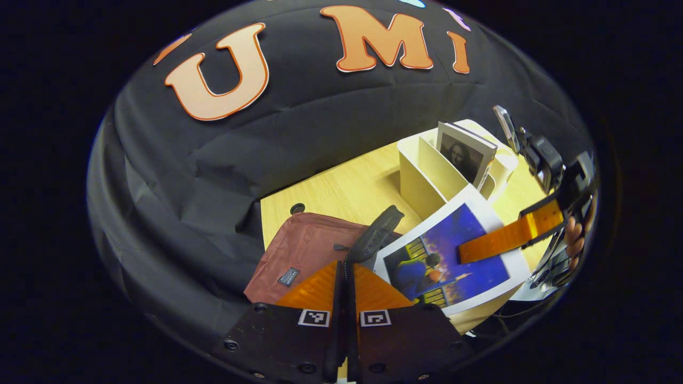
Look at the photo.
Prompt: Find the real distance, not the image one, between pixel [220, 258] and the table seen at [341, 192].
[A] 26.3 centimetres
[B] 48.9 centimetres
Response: [B] 48.9 centimetres

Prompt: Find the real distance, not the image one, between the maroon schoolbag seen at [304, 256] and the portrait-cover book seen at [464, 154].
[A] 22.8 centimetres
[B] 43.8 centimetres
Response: [B] 43.8 centimetres

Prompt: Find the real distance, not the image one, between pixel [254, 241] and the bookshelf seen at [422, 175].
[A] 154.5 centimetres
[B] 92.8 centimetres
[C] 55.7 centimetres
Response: [C] 55.7 centimetres

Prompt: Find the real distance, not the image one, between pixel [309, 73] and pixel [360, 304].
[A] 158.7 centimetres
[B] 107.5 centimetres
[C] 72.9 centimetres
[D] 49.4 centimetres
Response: [D] 49.4 centimetres

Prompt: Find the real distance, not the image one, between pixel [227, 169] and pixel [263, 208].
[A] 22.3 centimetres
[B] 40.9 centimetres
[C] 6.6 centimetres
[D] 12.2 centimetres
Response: [A] 22.3 centimetres

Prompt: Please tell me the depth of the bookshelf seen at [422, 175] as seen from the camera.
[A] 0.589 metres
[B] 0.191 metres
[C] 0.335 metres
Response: [C] 0.335 metres

